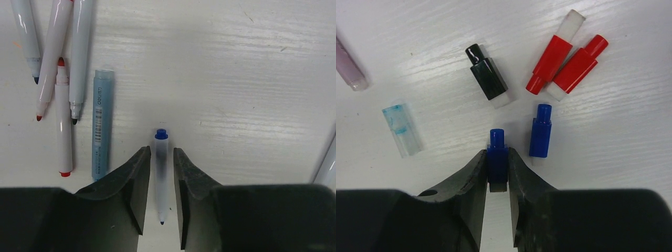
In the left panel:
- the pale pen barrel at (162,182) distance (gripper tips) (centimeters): 3.2
